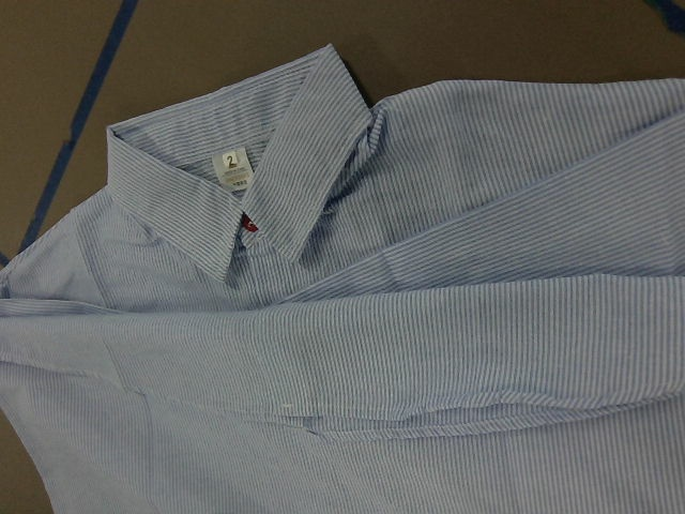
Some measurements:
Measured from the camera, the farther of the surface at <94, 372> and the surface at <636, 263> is the surface at <94, 372>.
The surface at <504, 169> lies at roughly 0.25 m from the camera.
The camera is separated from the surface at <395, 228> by 0.28 m.
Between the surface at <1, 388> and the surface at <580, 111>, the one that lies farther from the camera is the surface at <1, 388>.
